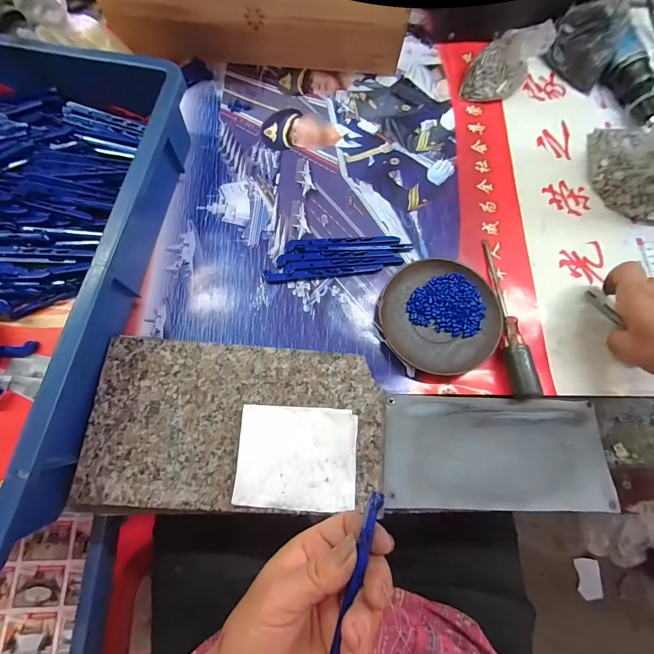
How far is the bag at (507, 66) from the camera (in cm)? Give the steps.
Edge pixels: (547, 20), (486, 102)
True size across the view ≈ 12.1 cm
Size in pixels = √((547 - 486)² + (102 - 20)²) = 102 px
Focal length ≈ 320 px
Depth = focal length · true size / size in pixels = 320 · 12.1 / 102 = 38.0 cm
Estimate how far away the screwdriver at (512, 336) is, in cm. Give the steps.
Edge pixels: (482, 240), (531, 399)
True size across the view ≈ 16.3 cm
Size in pixels = √((531 - 482)² + (399 - 240)²) = 166 px
Depth = focal length · true size / size in pixels = 320 · 16.3 / 166 = 31.4 cm
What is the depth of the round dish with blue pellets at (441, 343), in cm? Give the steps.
Edge pixels: (376, 317), (502, 317)
True size across the view ≈ 12.4 cm
Size in pixels = 502 - 376 = 126 px
Depth = focal length · true size / size in pixels = 320 · 12.4 / 126 = 31.5 cm
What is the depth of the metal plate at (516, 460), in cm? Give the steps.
Edge pixels: (385, 452), (606, 455)
True size across the view ≈ 19.4 cm
Size in pixels = √((606 - 385)² + (455 - 452)²) = 221 px
Depth = focal length · true size / size in pixels = 320 · 19.4 / 221 = 28.1 cm
